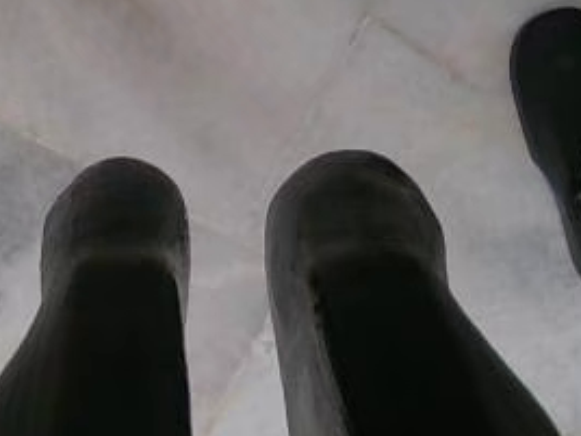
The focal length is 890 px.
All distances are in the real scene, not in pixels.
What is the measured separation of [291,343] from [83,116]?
1.953ft

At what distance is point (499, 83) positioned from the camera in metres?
0.606

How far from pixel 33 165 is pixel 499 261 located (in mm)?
347

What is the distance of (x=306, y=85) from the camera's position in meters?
0.623

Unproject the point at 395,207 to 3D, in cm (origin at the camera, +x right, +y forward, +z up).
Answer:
(1.0, 8.9, 0.1)

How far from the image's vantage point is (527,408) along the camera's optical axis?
0.256 feet

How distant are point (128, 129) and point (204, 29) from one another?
0.094m

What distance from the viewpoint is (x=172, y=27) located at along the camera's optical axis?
0.628 meters

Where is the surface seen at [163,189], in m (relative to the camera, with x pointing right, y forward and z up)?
(-0.014, 0.098, 0.003)

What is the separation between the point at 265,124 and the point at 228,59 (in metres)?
0.053

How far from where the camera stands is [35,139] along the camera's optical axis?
663 millimetres

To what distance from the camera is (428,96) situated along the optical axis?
61.4 centimetres

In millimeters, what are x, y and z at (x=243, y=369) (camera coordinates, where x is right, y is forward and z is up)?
(-37, 679, -114)

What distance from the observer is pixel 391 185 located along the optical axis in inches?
3.60

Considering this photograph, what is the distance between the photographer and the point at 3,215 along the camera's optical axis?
0.682m

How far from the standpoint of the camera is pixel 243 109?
63.4 cm
